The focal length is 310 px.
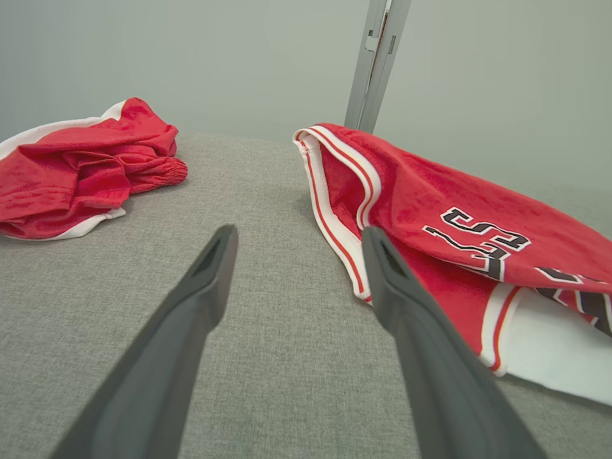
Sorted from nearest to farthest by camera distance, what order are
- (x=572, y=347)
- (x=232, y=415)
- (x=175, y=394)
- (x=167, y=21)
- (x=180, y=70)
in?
(x=175, y=394)
(x=232, y=415)
(x=572, y=347)
(x=167, y=21)
(x=180, y=70)

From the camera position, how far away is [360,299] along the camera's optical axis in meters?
0.22

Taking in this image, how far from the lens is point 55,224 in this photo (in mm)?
223

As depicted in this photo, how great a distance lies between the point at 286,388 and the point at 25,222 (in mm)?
219

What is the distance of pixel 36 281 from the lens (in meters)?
0.20

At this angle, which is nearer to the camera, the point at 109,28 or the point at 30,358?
the point at 30,358

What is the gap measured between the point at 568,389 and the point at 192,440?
0.731 feet

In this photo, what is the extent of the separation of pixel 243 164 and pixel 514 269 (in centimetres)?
27.6

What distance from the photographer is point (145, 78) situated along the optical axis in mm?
664

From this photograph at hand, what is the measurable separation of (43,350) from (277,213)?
192 millimetres

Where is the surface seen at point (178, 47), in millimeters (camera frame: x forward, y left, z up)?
(627, 273, 389)

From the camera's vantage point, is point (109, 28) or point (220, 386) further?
point (109, 28)

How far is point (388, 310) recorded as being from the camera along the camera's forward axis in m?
0.08

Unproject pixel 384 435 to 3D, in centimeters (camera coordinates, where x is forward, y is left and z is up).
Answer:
(16.5, -4.1, -10.8)

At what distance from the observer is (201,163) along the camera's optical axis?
34.6cm

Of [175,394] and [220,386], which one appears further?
[220,386]

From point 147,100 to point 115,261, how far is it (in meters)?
0.62

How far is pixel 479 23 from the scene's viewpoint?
1.982 ft

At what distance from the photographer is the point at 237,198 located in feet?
0.98

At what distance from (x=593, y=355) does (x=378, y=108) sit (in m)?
0.61

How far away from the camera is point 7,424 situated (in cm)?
13.8

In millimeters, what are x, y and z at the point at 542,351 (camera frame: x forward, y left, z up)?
(210, -157, -81)

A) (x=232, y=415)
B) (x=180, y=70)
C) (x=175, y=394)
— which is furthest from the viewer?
(x=180, y=70)
